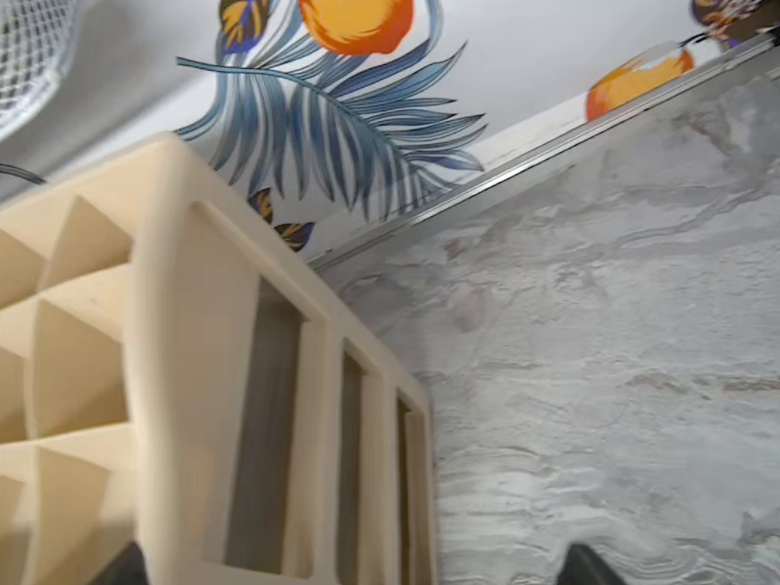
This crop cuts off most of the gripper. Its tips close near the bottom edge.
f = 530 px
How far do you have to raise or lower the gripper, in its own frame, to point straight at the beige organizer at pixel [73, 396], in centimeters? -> down 4.3 cm
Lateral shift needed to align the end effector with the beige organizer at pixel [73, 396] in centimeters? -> left 11.2 cm
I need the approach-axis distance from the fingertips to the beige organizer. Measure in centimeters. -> 10.2 cm
